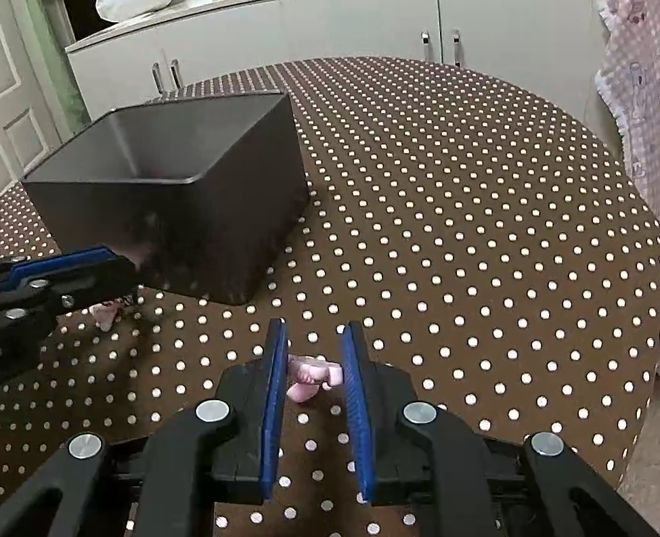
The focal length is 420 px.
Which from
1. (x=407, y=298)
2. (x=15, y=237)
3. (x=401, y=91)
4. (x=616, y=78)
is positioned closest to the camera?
(x=407, y=298)

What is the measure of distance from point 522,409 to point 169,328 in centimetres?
15.4

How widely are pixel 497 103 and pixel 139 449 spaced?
343mm

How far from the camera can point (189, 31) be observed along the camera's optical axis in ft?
3.061

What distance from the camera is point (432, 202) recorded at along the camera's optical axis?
0.742ft

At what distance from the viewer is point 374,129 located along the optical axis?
0.303 meters

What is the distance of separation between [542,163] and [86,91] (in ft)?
4.541

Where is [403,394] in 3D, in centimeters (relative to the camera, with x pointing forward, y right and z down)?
(9.1, 1.7, 2.9)

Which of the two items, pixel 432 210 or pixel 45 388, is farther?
pixel 432 210

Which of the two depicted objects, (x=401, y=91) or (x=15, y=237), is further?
(x=401, y=91)

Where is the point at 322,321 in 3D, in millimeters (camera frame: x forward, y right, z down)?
(177, -3, 22)

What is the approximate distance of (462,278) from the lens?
18.1 cm

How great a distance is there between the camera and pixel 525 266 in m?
0.179

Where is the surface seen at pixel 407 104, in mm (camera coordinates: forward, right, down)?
(329, 67, -137)

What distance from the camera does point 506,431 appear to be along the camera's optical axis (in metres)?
0.128

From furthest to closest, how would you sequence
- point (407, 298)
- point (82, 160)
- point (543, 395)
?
point (82, 160) > point (407, 298) > point (543, 395)

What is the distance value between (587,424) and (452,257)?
0.327 feet

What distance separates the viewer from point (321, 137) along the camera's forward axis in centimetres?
30.6

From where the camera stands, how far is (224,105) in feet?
0.725

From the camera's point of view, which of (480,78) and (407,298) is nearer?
(407,298)

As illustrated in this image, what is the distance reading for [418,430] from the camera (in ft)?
0.250

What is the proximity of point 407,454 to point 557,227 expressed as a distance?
16.5cm

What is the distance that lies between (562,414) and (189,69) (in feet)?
3.827
